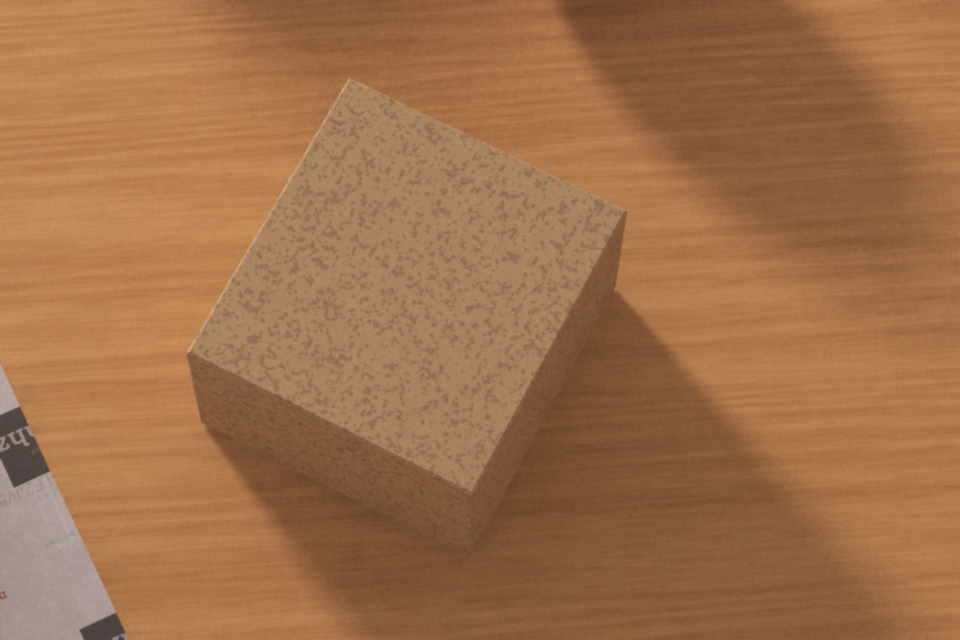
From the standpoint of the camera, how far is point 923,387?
1017 mm

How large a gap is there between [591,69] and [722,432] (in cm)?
14.0

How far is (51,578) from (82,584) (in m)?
0.010

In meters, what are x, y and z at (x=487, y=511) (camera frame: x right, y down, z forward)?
(0.002, 0.062, 0.982)

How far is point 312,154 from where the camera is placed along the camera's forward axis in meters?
0.971

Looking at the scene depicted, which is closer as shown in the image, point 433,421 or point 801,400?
point 433,421

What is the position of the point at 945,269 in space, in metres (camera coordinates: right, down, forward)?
(0.159, -0.017, 1.033)

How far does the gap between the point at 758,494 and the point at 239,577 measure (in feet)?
0.568

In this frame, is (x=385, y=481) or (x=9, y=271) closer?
(x=385, y=481)

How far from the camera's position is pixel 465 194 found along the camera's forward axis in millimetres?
966

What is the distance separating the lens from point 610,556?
0.995 metres

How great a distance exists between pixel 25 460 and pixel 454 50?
0.680ft

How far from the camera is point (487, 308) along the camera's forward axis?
37.50 inches

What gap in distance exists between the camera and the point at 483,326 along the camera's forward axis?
95.0cm

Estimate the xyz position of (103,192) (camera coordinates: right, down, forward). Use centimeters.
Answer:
(-12.9, -4.4, 103.8)

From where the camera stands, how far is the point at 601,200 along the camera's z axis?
96.6 centimetres

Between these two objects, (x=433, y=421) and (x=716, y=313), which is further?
(x=716, y=313)

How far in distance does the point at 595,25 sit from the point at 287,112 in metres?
0.113

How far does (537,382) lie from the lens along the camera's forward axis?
0.953 meters

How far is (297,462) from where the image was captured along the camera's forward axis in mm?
994

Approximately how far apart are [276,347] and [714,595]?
0.168 metres
